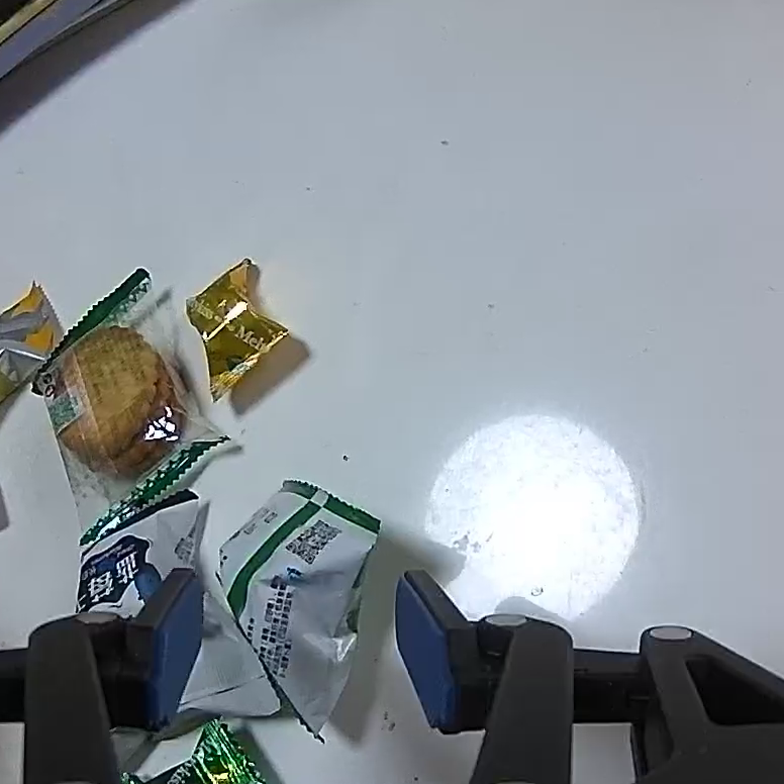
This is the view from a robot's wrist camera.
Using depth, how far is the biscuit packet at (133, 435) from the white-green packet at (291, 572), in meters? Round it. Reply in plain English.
A string stretched from the biscuit packet at (133, 435) to the white-green packet at (291, 572) would measure 0.09 meters.
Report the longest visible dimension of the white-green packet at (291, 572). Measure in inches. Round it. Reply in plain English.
The span of the white-green packet at (291, 572) along its longest direction is 2 inches.
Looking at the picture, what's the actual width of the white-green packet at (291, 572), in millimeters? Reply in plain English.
The white-green packet at (291, 572) measures 38 millimeters across.
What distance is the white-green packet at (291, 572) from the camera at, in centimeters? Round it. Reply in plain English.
Measured from the camera, the white-green packet at (291, 572) is 20 centimeters away.
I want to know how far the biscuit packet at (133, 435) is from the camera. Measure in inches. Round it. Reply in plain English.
Along the camera's viewing axis, the biscuit packet at (133, 435) is 10 inches out.
